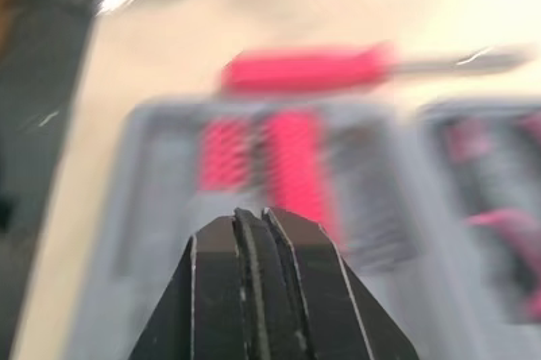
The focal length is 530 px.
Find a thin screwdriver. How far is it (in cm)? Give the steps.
Location: (321, 68)
Opposite edges: (374, 46), (376, 84)
Apparent size = √((376 − 374)² + (84 − 46)²) = 38 px
Real size ≈ 2.1 cm
Depth = focal length × real size ÷ apparent size = 530 × 2.1 ÷ 38 = 29.3 cm
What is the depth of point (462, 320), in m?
0.165
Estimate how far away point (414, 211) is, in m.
0.203
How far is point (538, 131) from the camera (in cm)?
23.4
